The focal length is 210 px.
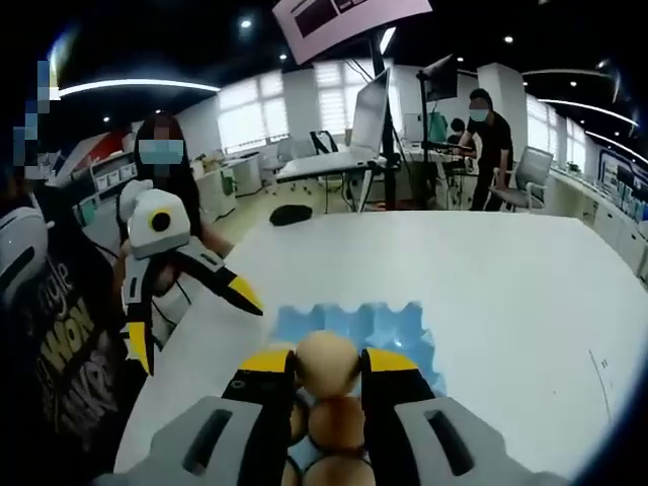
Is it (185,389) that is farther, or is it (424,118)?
(424,118)

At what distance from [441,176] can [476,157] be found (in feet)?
1.860

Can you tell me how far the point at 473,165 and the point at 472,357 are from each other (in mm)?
2706

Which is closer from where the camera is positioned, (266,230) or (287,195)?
(266,230)

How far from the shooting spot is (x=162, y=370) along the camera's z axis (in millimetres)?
175

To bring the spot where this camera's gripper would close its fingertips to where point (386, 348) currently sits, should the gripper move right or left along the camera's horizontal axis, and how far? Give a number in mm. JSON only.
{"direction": "right", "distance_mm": 39}

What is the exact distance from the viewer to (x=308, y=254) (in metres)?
0.370

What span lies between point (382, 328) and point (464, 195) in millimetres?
2549

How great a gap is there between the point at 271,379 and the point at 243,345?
0.170m

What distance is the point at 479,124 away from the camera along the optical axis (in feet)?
4.553

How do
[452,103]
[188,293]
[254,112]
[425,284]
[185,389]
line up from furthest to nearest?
[254,112], [452,103], [188,293], [425,284], [185,389]

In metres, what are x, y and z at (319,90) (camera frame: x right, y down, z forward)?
(-0.142, -2.957, 3.163)

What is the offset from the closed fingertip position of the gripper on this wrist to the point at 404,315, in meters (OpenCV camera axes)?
(0.068, 0.012, 0.074)

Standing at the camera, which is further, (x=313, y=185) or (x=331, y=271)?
(x=313, y=185)

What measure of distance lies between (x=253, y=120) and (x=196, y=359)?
4.414 m

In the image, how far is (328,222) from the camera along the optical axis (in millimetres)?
481

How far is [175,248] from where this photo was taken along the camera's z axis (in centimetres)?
20.9

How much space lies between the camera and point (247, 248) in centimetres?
41.8

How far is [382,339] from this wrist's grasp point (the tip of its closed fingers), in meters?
0.059

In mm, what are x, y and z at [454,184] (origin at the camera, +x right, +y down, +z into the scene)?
(1348, -692, 1909)

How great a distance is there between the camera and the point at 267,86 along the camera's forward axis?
3130mm

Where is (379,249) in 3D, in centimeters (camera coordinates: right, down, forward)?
(8.9, -0.1, 36.1)

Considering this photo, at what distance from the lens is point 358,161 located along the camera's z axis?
0.529 meters

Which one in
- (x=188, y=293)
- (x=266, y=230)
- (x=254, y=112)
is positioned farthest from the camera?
(x=254, y=112)

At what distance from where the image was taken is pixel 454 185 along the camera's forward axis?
1920mm

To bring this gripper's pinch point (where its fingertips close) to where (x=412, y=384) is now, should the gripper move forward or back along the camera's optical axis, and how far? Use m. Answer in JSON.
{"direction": "back", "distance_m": 0.060}

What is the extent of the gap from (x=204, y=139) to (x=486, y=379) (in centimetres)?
510.9
